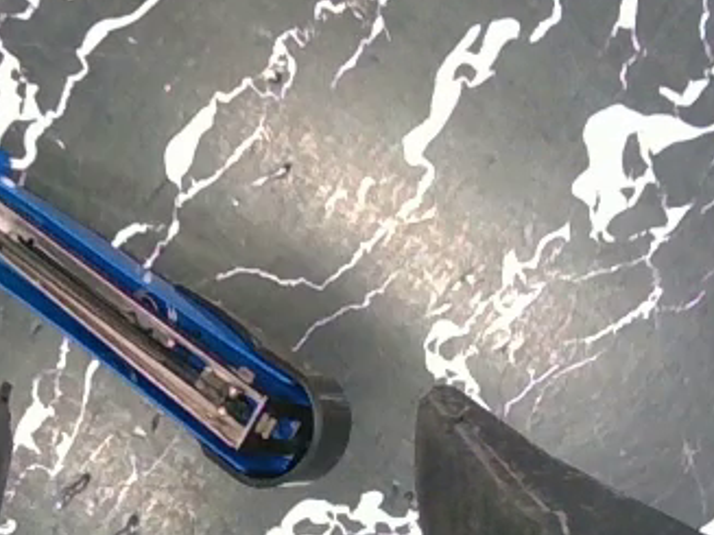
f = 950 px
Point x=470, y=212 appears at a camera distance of 0.29 metres.
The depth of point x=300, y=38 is 0.29 metres.
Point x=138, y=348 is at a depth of 0.22 metres.
